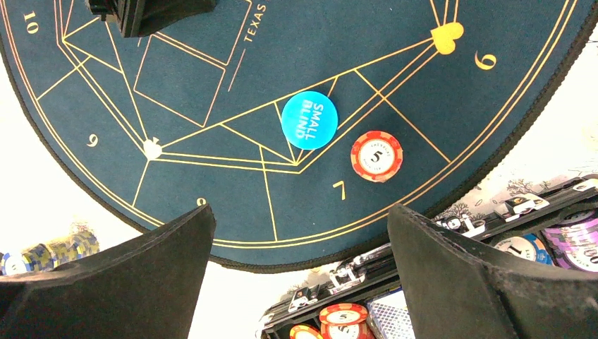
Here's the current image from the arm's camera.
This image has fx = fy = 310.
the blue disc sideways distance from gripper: Right: 0.007 m
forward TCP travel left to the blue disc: 0.123 m
